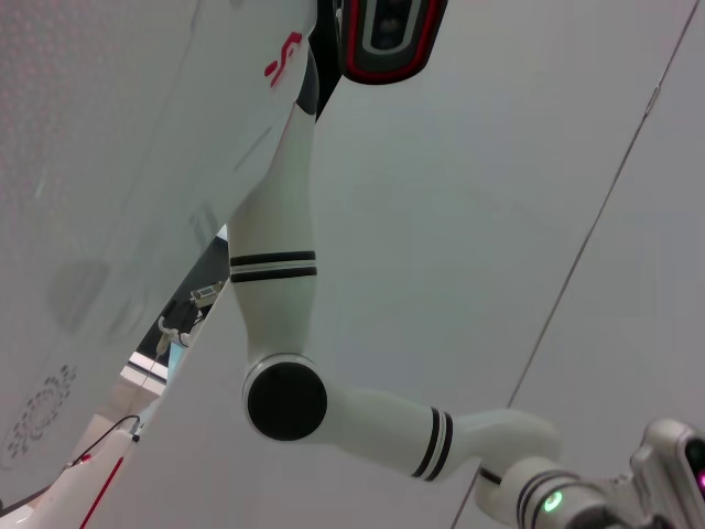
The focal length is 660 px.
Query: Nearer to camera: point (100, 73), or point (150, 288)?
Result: point (100, 73)
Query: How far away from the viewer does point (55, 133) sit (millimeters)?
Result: 184
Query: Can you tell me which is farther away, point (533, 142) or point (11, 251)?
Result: point (533, 142)
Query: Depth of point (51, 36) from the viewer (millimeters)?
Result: 168
